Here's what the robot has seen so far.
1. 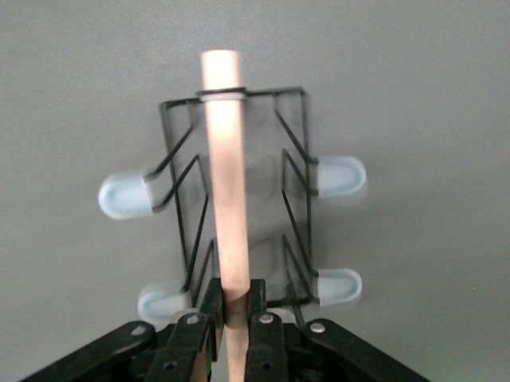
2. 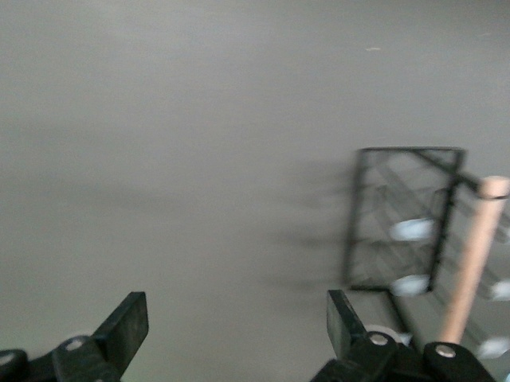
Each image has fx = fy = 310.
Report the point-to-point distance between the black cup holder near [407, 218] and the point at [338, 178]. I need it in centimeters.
12.2 centimeters
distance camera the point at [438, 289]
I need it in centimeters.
48.6 centimeters
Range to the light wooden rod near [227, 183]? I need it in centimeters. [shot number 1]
12.7 centimeters
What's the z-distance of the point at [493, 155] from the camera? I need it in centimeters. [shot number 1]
30.4 centimeters
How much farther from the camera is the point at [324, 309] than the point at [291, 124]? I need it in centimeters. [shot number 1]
5.5 centimeters
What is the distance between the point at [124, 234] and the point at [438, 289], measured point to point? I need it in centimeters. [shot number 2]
50.8 centimeters
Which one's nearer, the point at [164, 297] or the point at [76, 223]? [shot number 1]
The point at [164, 297]
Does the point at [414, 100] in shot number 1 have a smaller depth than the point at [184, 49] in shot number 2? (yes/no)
Yes
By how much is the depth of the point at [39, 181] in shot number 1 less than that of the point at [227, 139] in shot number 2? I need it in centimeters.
13.1 centimeters
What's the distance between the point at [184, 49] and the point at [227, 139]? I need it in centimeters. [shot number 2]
12.6 centimeters
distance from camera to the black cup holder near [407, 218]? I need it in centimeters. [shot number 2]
45.3 centimeters
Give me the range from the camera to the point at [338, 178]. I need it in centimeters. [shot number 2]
43.8 centimeters
